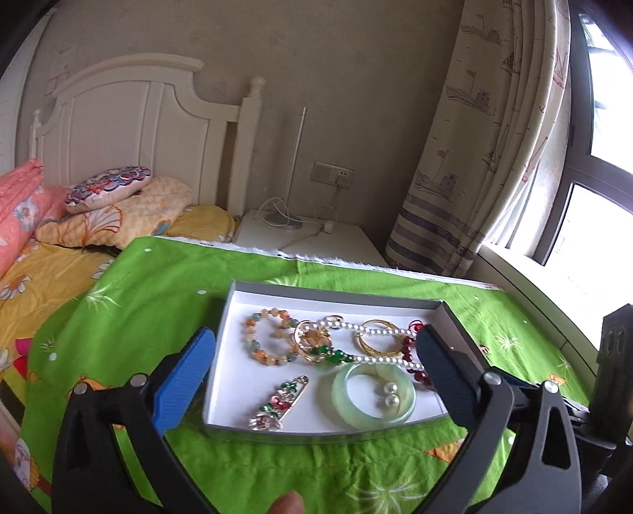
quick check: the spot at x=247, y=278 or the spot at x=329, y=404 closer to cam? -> The spot at x=329, y=404.
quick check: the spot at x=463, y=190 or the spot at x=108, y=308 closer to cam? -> The spot at x=108, y=308.
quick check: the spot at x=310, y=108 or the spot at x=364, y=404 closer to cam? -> The spot at x=364, y=404.
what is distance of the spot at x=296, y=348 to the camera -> About 21.8 centimetres.
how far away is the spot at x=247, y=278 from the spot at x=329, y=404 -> About 20.0 centimetres.
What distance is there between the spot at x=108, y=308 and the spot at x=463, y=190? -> About 94.7 centimetres.
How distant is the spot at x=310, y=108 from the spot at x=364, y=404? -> About 99.2 centimetres.
